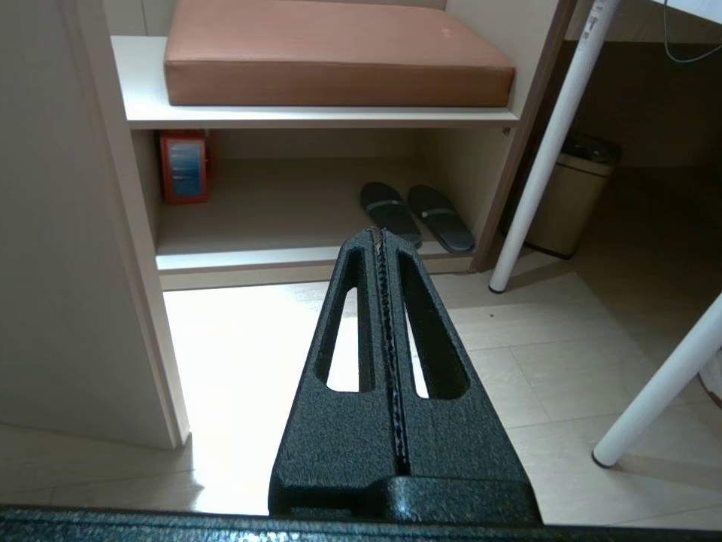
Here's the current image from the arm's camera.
How far into the scene is the spot at (167, 168), counting from the camera? Measure in millimeters. Answer: About 1186 mm from the camera.
Guess how far the spot at (559, 108) is from the lens. Measure in millimeters. Answer: Somewhere near 959 mm.
How far back from the lens is the spot at (670, 502)? Measure in millimeters. Answer: I'd estimate 868 mm.
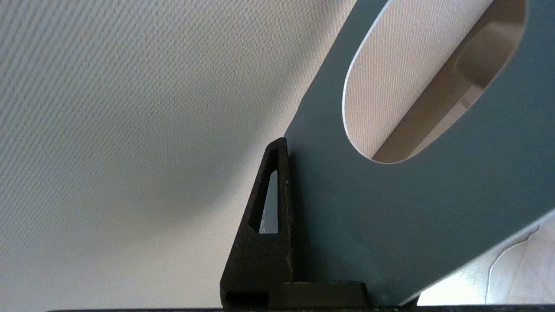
How far into the scene is the spot at (523, 272), counting from the camera? Measure in millimeters. Answer: About 1333 mm from the camera.
Guess how far the spot at (536, 255) is from the lens. Measure in millimeters. Answer: Somewhere near 1424 mm.
How far back from the lens is the spot at (518, 263)? Measure in millimeters. Answer: I'd estimate 1357 mm.
